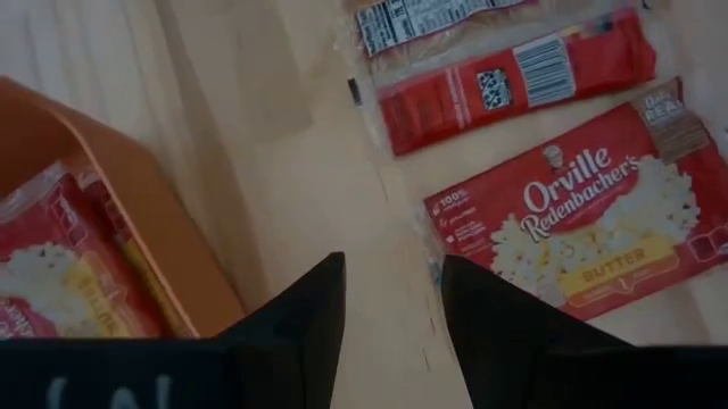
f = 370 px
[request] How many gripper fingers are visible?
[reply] Two gripper fingers are visible.
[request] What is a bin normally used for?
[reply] It is normally used for holding and storing items.
[request] is the spot at x=342, y=18 closer than 10 cm to the camera
[reply] no
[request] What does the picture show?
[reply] A dark gripper is above a light wooden surface with red popcorn packets on it, and an orange bin holding more packets is at the left.
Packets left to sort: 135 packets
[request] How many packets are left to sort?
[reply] 135 packets
[request] camera to the large packet at pixel x=592, y=227 distance pls
In centimetres, please. Tell me briefly.
[reply] Maybe 20.8 cm.
